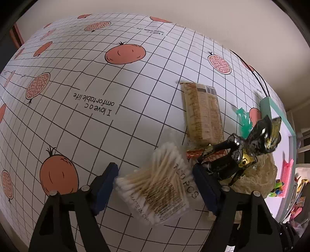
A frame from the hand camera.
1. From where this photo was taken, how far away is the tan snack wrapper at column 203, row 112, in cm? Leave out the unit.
12.8
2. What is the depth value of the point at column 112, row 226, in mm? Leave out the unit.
102
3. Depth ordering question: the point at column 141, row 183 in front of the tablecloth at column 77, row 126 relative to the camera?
yes
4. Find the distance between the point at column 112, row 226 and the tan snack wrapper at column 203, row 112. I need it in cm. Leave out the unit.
17.4
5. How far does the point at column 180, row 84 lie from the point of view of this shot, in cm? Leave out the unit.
16.4
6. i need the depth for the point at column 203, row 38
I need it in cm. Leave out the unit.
22.4
